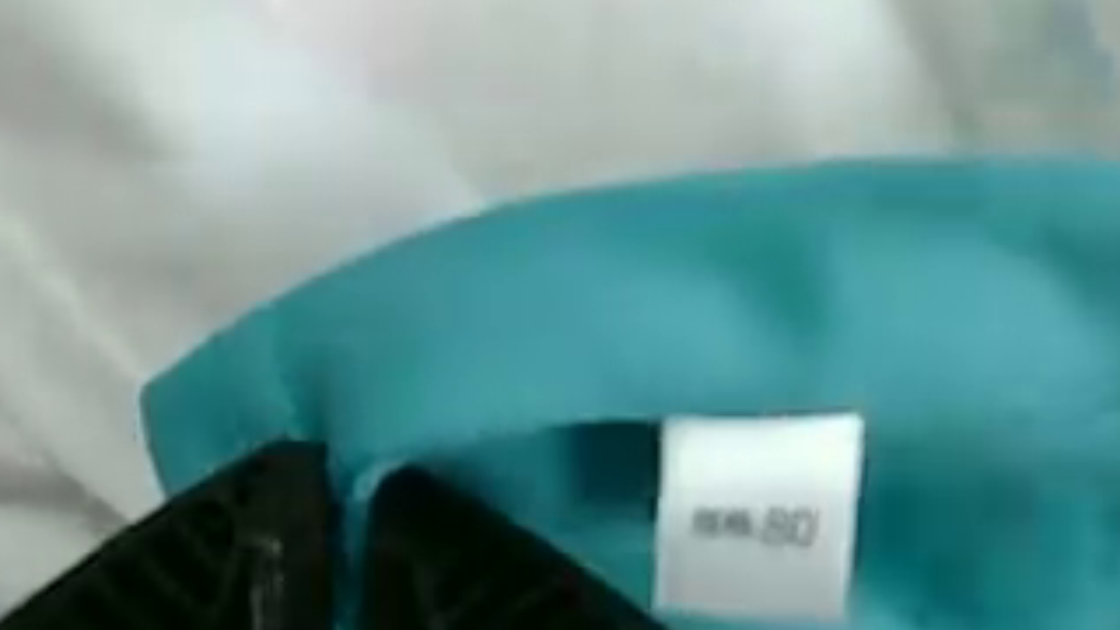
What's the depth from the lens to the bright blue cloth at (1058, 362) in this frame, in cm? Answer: From the lens, the bright blue cloth at (1058, 362) is about 13 cm away.
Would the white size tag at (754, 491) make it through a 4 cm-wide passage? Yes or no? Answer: yes
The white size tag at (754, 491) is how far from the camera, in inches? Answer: From the lens, the white size tag at (754, 491) is about 5 in away.
